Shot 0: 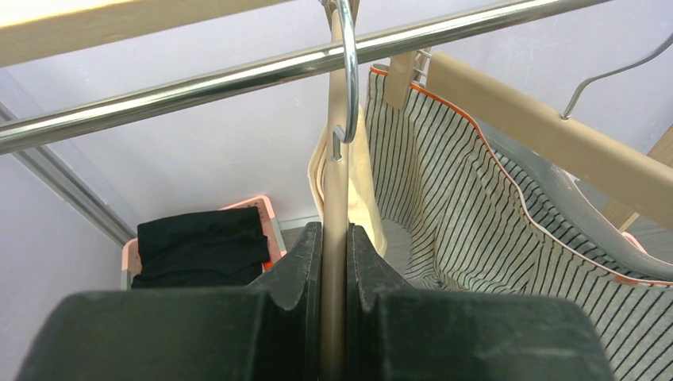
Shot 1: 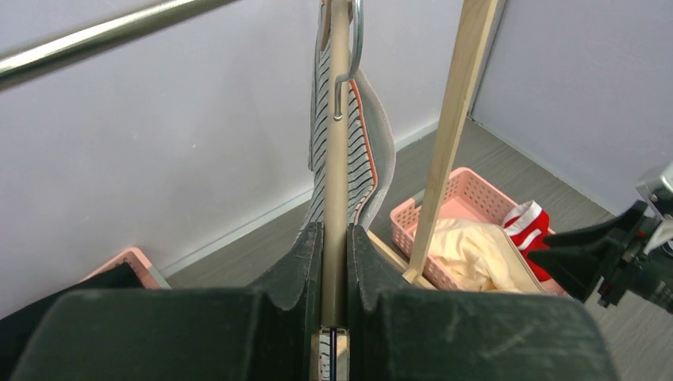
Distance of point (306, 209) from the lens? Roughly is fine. Close to 30 inches.
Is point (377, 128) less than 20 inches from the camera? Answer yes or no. Yes
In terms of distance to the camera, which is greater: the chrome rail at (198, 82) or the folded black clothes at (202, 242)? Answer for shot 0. The farther one is the folded black clothes.
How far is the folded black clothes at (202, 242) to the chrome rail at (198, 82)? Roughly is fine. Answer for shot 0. Somewhere around 24 inches.
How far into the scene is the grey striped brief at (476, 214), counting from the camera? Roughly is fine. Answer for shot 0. The depth is 11 inches.
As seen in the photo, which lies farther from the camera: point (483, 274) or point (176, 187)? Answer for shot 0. That's point (176, 187).
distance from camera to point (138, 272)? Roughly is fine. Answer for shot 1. About 24 inches from the camera.
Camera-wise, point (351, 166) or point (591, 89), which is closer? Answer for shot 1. Point (351, 166) is the nearer one.
